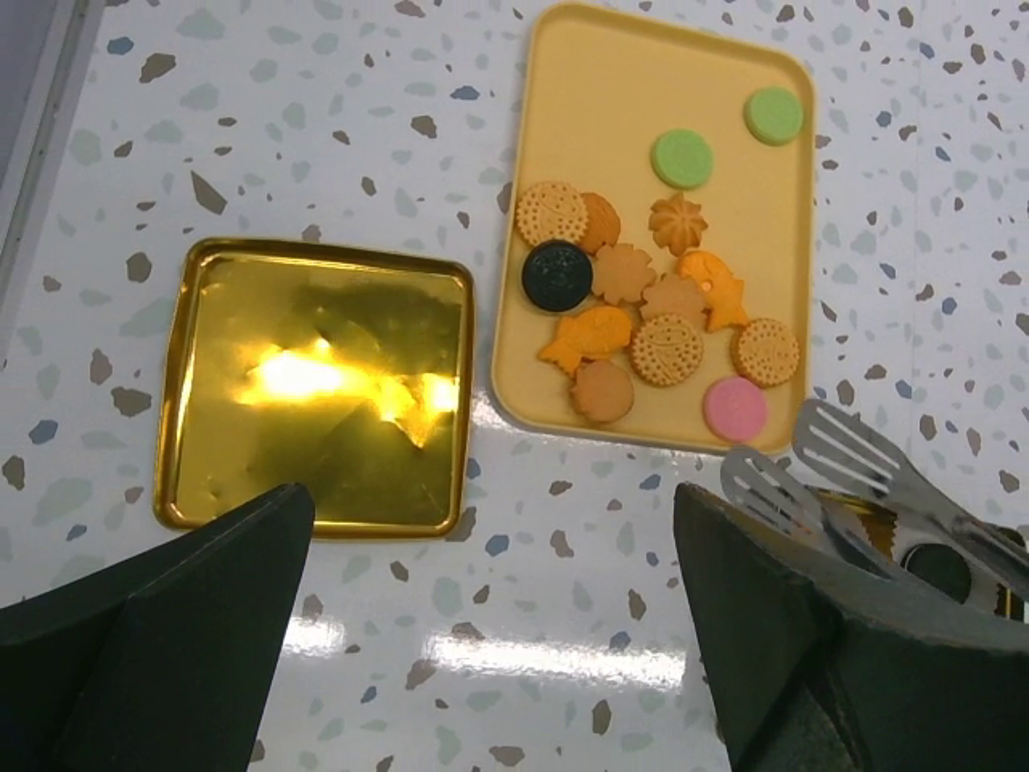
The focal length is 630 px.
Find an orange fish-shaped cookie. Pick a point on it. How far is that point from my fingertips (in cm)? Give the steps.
Where the fingertips would meet: at (490, 494), depth ≈ 14.8 cm
Orange fish-shaped cookie: at (595, 333), depth ≈ 40.3 cm
Ahead = object depth - fingertip depth = 40.3 - 14.8 = 25.5 cm
Right of the fingertips ≈ 5.4 cm
Down from the fingertips ≈ -6.1 cm
Straight-line distance = √(ahead² + right² + down²) = √(25.5² + 5.4² + (-6.1)²) = 26.8 cm
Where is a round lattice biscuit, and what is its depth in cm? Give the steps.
Position in the image: (666, 353)
Edges: (639, 376), (691, 325)
Apparent size = √((691 - 639)² + (376 - 325)²) = 73 px
Real size ≈ 4.8 cm
Distance from the camera = focal length · real size / apparent size = 630 · 4.8 / 73 = 41.4 cm
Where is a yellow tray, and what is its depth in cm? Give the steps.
Position in the image: (319, 373)
Edges: (167, 379), (468, 400)
Apparent size = √((468 - 167)² + (400 - 379)²) = 302 px
Real size ≈ 17.8 cm
Distance from the camera = focal length · real size / apparent size = 630 · 17.8 / 302 = 37.1 cm
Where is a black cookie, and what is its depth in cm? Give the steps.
Position in the image: (558, 269)
Edges: (521, 275), (592, 275)
Apparent size = 592 - 521 = 71 px
Real size ≈ 4.5 cm
Distance from the camera = focal length · real size / apparent size = 630 · 4.5 / 71 = 39.9 cm
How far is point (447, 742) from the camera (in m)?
0.368
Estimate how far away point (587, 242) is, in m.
0.418
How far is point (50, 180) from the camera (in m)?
0.375
